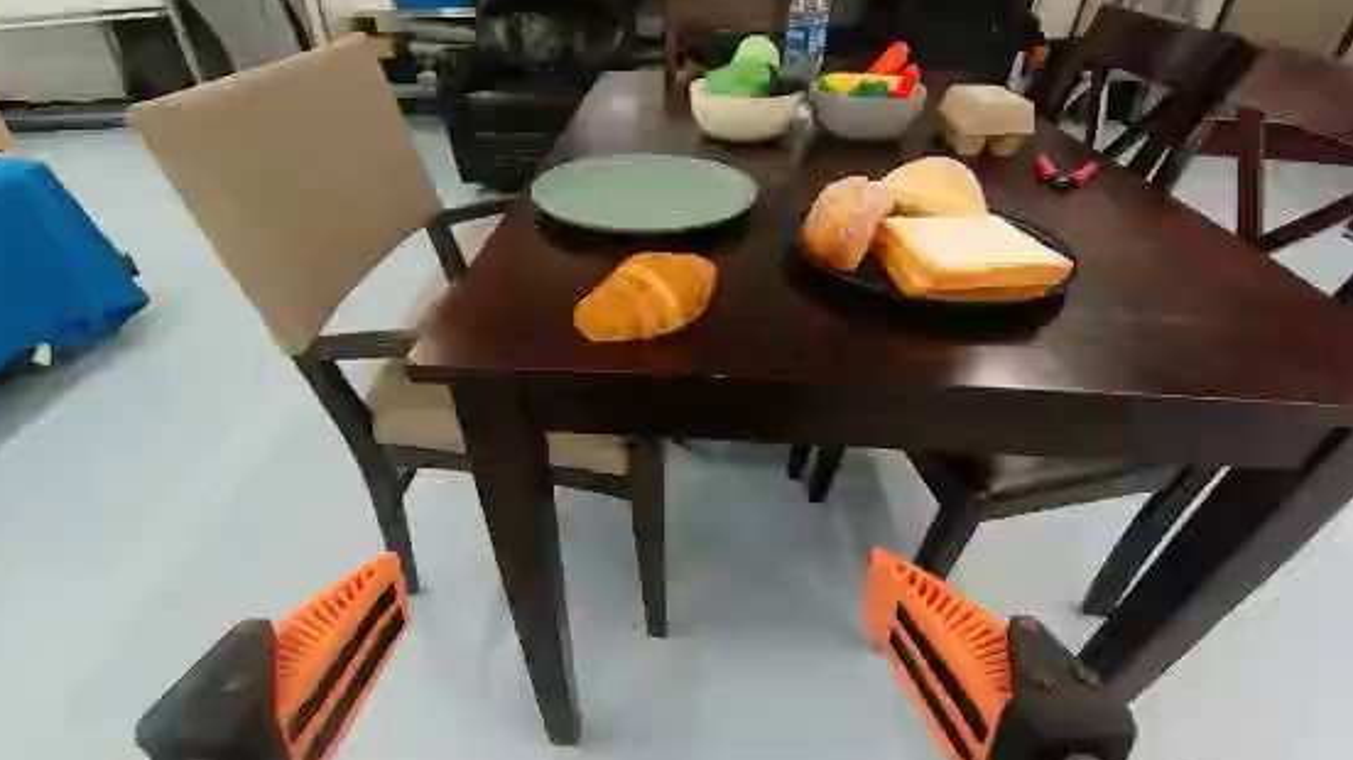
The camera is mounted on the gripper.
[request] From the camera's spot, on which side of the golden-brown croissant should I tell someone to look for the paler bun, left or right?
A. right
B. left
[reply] A
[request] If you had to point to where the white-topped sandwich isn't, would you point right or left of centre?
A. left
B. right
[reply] A
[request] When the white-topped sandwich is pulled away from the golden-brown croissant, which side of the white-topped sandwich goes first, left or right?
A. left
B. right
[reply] B
